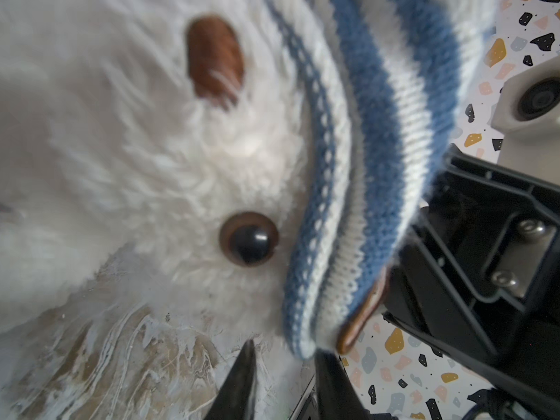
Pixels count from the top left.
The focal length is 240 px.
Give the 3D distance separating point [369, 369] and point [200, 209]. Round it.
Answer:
About 28 inches
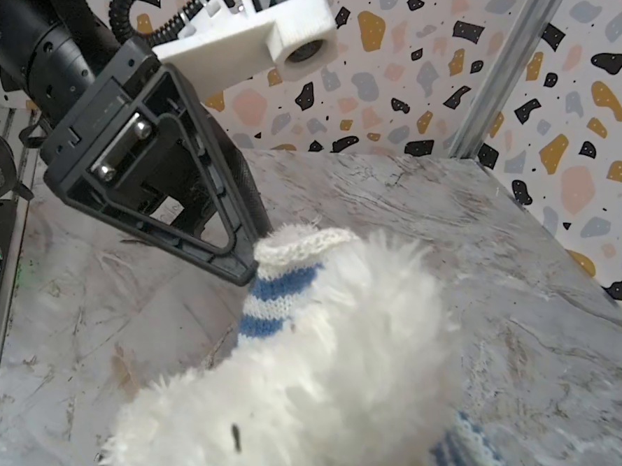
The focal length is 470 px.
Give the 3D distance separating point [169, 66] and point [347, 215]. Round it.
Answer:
About 19 inches
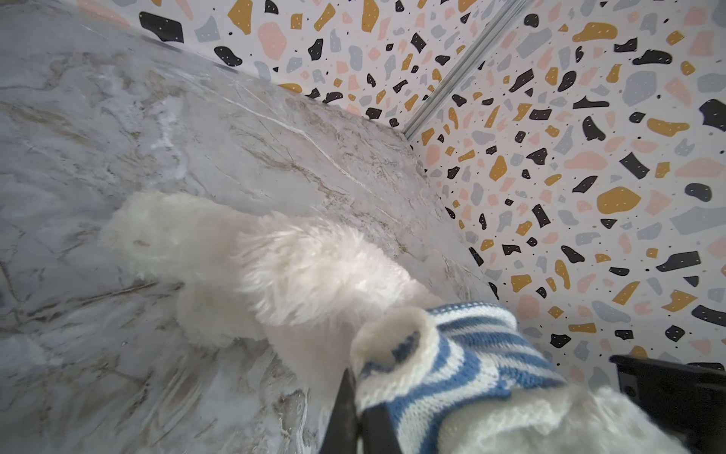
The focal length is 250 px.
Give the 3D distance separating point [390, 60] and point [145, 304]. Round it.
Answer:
About 27 inches
